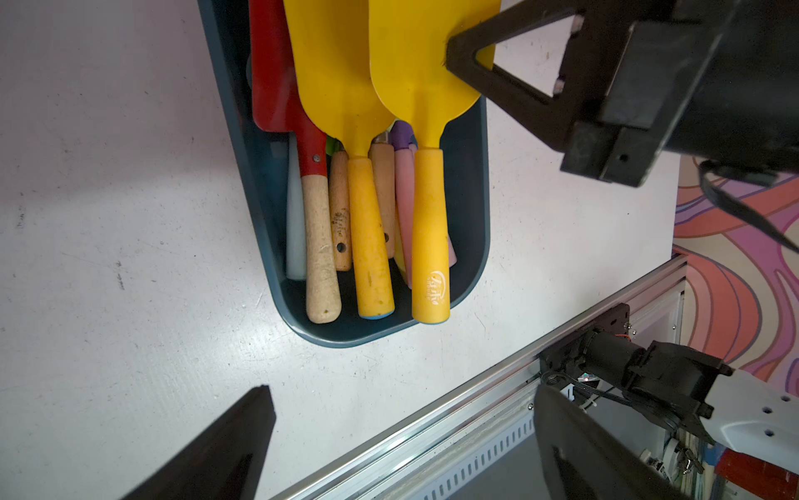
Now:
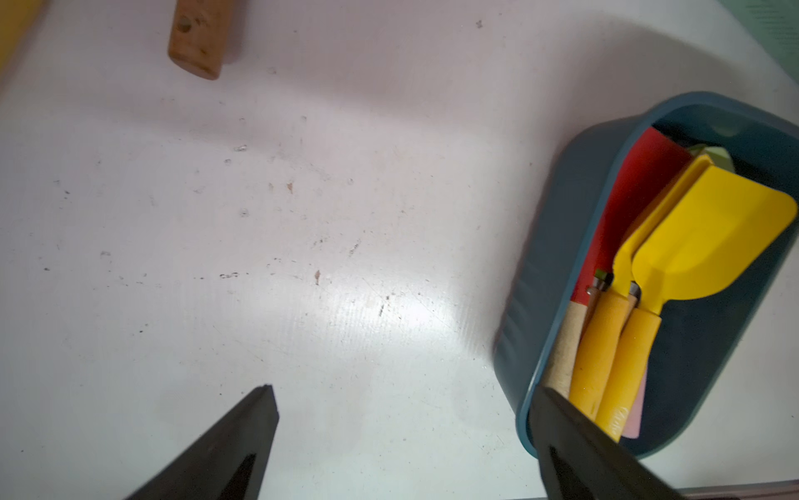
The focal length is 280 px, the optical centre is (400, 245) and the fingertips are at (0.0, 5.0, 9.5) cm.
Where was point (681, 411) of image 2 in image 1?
[472, 239]
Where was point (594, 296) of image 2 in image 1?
[325, 161]
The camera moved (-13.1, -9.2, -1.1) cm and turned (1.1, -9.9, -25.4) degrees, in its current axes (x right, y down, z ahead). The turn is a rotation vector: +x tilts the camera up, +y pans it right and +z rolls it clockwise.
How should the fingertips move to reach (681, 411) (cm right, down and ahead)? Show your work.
Same point in image 1: (472, 239)
Lens distortion: small
With the camera's turn undone = (472, 239) rotated by (-1.1, 9.9, 25.4) degrees = (519, 288)
Parallax in x = 519 - 681 = -162 px
Pixels from centre = 519 - 400 = 119 px
Depth = (focal length * move right - pixels from centre * move ahead) / parallax = (280 * (-13.1) - 119 * (-1.1)) / (-162) = (-3668 - (-130.9)) / (-162) = -3537.1 / (-162) = 21.8 cm
Right of the camera: about 22.0 cm
Down from the camera: about 12.1 cm
From the fingertips = (right, down, depth) - fingertips = (22.0, 12.1, 21.8) - (0.0, 5.0, 9.5) = (22.0, 7.1, 12.3) cm
If I closed now, would that point be between the fingertips? no
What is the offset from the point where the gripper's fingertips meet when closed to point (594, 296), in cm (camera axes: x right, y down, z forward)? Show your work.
Same point in image 1: (325, 161)
Lens distortion: small
With the camera's turn undone = (325, 161) rotated by (-1.1, 9.9, 25.4) degrees = (414, 155)
Parallax in x = 414 - 594 = -180 px
Pixels from centre = 414 - 400 = 14 px
Depth = (focal length * move right - pixels from centre * move ahead) / parallax = (280 * (-13.1) - 14 * (-1.1)) / (-180) = (-3668 - (-15.4)) / (-180) = -3652.6 / (-180) = 20.3 cm
Right of the camera: about 14.1 cm
Down from the camera: about 3.4 cm
From the fingertips = (right, down, depth) - fingertips = (14.1, 3.4, 20.3) - (0.0, 5.0, 9.5) = (14.1, -1.6, 10.8) cm
If I closed now, would that point be between the fingertips? no
